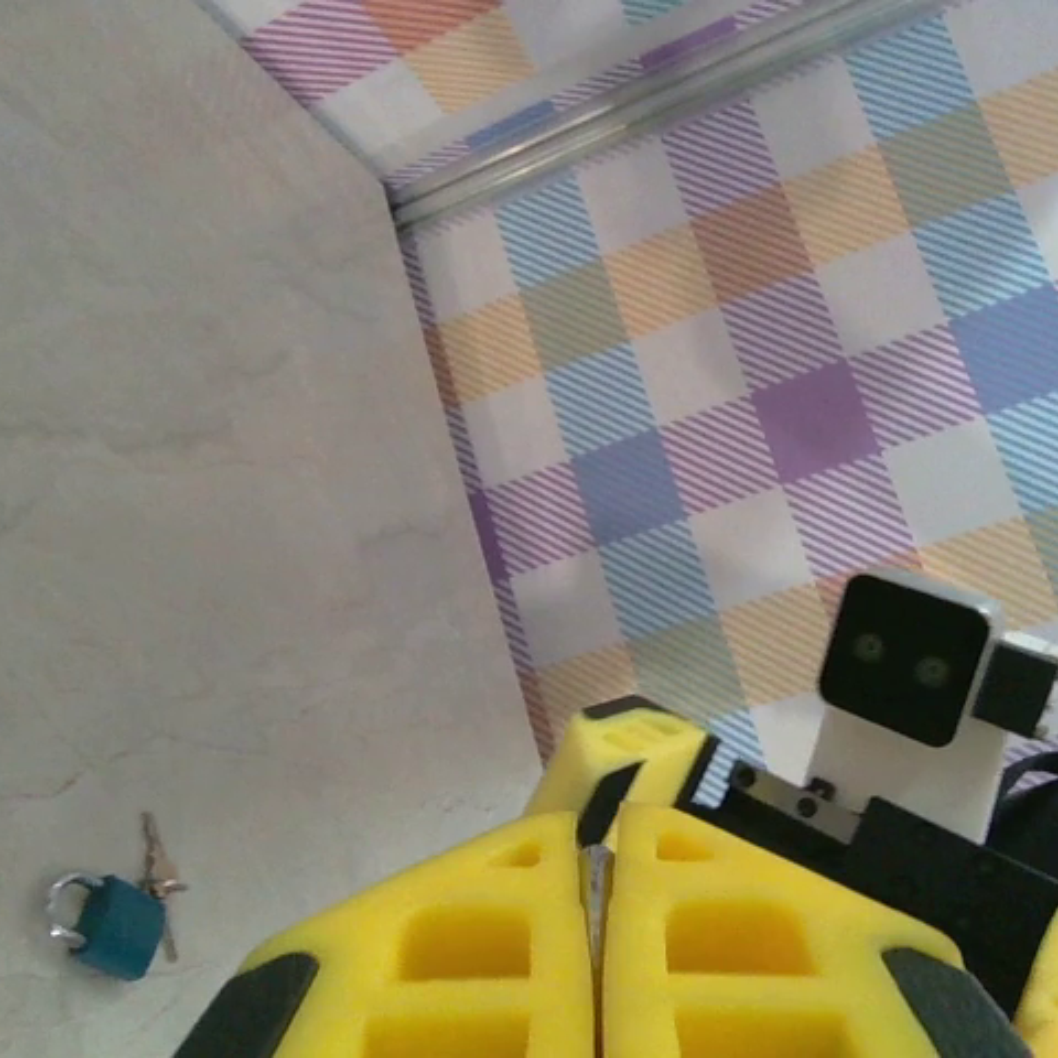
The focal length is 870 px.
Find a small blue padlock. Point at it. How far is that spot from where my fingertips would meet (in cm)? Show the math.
Where the fingertips would meet: pixel (594, 859), depth: about 9.3 cm
Small blue padlock: pixel (117, 935), depth: about 26.6 cm
Ahead = object depth - fingertip depth = 26.6 - 9.3 = 17.3 cm
Right of the fingertips: about -14.6 cm
Down from the fingertips: about 9.0 cm
Total distance = sqrt(ahead^2 + right^2 + down^2) = sqrt(17.3^2 + (-14.6)^2 + 9.0^2) = 24.4 cm
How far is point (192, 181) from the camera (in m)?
0.475
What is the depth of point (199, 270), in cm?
45.3
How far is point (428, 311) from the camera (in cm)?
86.3
